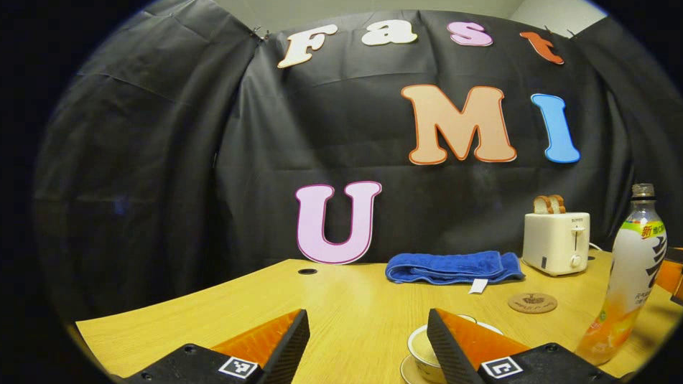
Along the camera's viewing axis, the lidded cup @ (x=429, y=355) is 12.2 cm out.
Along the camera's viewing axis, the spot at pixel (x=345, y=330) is 25.2 cm out.
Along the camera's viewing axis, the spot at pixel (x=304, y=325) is 12.3 cm out.
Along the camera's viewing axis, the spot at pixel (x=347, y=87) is 78.4 cm out.
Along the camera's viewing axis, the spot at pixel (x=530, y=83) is 52.3 cm out.
